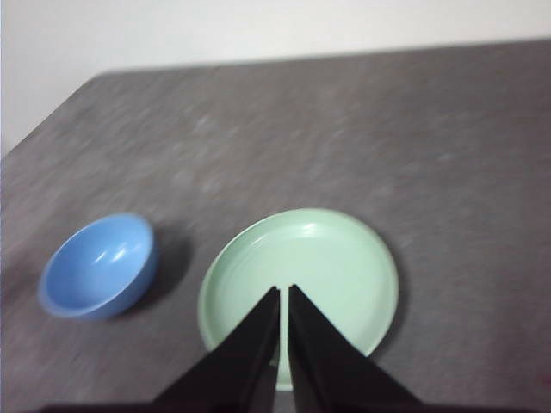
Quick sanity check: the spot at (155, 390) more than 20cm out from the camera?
Yep.
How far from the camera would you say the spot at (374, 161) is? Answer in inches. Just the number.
20.1
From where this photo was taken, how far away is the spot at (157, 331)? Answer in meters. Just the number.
0.426
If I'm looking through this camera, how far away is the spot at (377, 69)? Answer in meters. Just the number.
0.654
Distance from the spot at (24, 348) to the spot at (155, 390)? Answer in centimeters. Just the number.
19.5
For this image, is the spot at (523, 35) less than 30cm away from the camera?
Nope.
